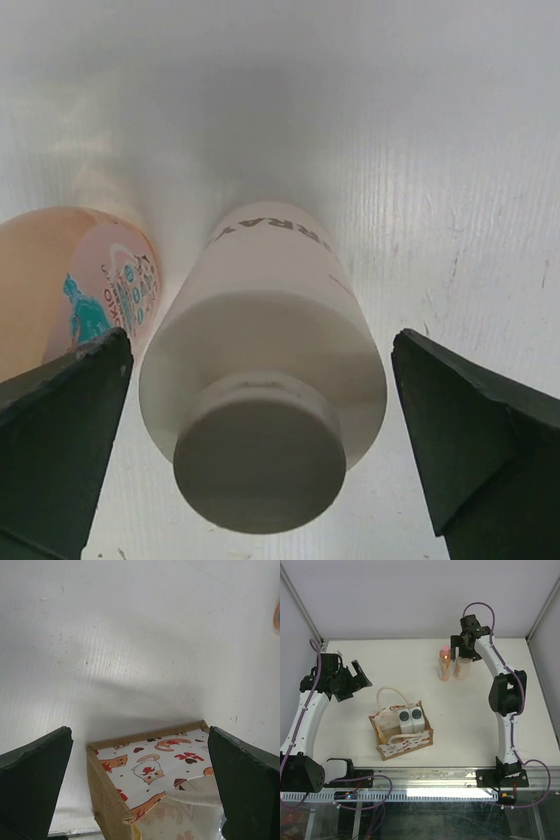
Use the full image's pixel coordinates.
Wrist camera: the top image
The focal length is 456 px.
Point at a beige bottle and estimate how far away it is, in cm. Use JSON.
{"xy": [263, 350], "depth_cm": 11.1}
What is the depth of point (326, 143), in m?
0.218
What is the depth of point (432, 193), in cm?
22.4
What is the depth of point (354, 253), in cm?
23.6
